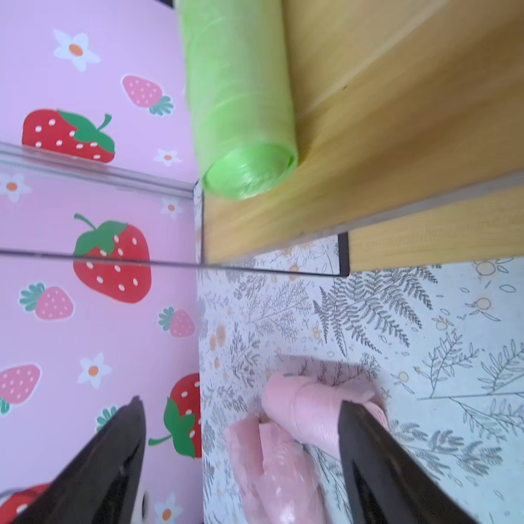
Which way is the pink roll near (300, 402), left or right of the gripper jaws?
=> right
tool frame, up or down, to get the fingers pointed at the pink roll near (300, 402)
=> down
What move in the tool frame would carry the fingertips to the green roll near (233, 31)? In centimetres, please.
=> left by 0.3 centimetres, up by 11.2 centimetres and forward by 9.1 centimetres
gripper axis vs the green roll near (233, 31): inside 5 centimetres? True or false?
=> false
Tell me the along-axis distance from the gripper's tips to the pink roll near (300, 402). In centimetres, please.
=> 14.6 centimetres
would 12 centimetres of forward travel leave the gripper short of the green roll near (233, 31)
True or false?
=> false
